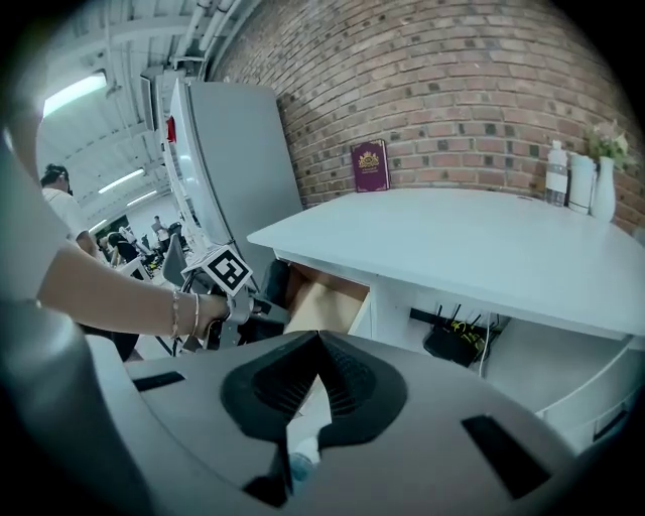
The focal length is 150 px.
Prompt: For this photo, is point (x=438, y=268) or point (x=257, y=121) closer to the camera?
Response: point (x=438, y=268)

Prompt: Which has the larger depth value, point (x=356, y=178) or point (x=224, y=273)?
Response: point (x=356, y=178)

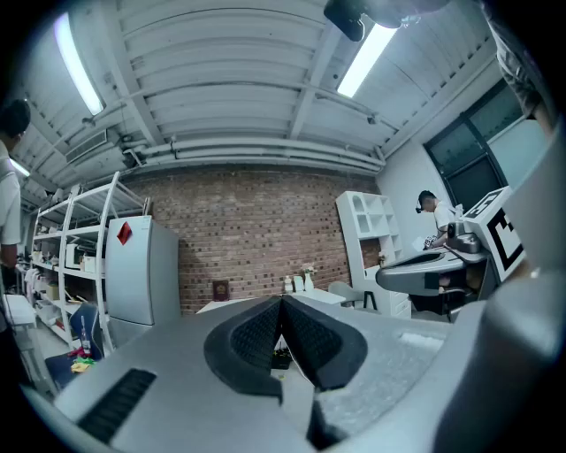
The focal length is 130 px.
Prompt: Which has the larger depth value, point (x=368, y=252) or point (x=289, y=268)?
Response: point (x=368, y=252)

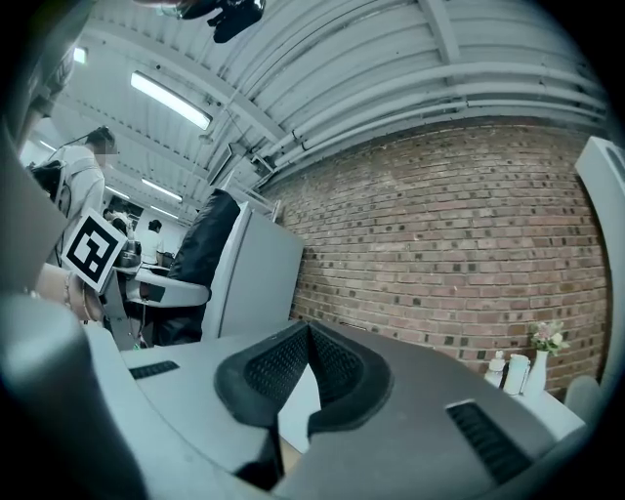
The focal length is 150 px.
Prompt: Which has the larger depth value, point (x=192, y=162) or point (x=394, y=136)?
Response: point (x=192, y=162)

